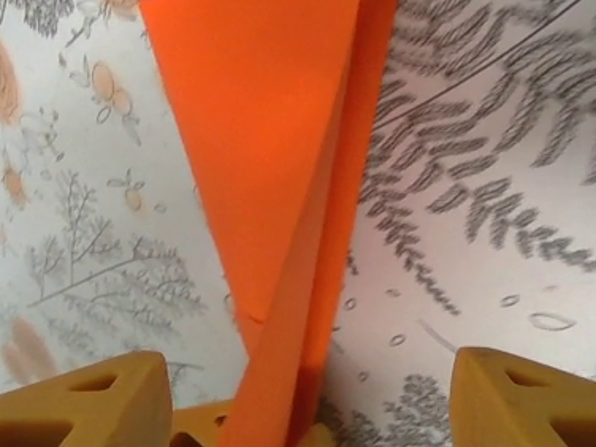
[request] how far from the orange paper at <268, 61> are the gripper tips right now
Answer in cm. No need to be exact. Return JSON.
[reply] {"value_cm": 7}
